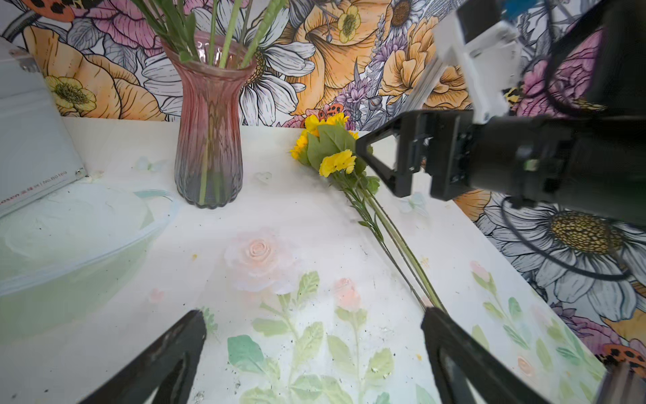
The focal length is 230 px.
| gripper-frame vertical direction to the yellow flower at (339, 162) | Down. |
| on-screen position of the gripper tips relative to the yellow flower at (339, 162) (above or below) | Below. |
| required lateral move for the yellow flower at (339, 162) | Right. |
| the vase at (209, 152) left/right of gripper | Left. |
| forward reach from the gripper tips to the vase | 0.232 meters. |
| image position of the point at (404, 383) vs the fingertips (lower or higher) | Lower. |
